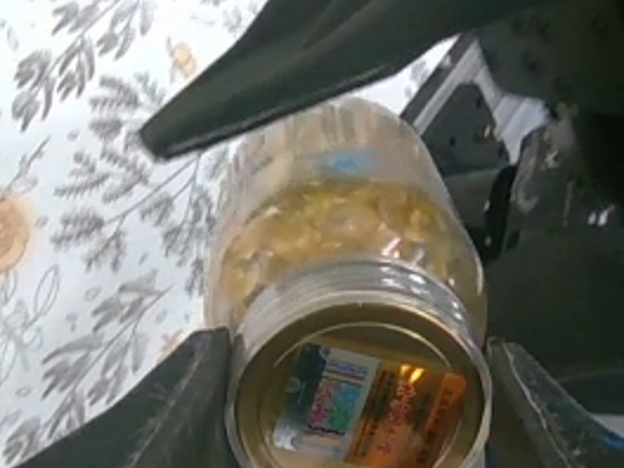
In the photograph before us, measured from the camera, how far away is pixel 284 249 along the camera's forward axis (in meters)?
0.15

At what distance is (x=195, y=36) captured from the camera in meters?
0.42

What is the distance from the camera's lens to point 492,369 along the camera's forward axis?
0.13m

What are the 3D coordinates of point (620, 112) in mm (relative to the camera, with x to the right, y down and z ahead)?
(62, -25, 184)

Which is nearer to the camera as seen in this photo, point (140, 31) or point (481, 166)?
point (140, 31)

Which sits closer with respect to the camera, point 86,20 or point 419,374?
point 419,374

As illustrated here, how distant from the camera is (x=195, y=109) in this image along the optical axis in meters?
0.17

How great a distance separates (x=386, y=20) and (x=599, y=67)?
0.05 m

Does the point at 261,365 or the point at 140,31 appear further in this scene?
the point at 140,31

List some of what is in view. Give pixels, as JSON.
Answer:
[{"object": "clear pill bottle", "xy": [343, 216]}]

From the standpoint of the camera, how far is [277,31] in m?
0.18

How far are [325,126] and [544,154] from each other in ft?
0.95

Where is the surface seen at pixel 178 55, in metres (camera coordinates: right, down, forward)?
(-0.059, -0.079, 0.416)

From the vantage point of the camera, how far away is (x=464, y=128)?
0.57 meters

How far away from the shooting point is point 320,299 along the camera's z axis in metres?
0.13

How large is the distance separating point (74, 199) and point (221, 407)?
259mm

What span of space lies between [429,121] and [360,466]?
43.6 centimetres

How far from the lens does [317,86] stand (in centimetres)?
16.3
